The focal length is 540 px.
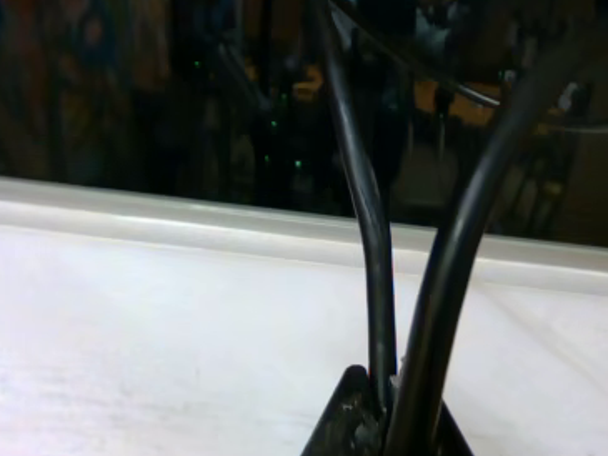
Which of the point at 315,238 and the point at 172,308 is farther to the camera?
the point at 172,308

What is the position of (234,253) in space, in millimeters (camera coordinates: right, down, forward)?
(-66, 25, 541)

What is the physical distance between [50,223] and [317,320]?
10.85 inches

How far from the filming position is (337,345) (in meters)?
0.566

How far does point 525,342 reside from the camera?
53.2 cm

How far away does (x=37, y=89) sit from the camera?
586 mm

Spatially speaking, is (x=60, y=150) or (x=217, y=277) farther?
(x=60, y=150)

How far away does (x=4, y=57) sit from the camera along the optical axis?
58.1cm

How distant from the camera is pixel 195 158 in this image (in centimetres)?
58.2

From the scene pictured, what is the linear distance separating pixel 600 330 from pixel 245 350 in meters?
0.366

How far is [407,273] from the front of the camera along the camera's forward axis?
0.503m

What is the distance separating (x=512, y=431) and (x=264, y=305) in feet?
1.021

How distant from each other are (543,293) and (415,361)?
48.4cm

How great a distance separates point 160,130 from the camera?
22.78 inches

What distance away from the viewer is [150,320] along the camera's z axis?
584mm

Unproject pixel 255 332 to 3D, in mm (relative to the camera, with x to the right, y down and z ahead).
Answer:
(-48, 108, 572)

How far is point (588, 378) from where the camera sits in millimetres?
541

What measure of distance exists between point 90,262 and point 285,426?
27.4 centimetres

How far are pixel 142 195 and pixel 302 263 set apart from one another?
0.594ft

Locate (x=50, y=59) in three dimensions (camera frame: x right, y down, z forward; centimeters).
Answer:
(-25.1, -17.0, 57.2)

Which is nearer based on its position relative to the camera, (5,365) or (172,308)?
(172,308)
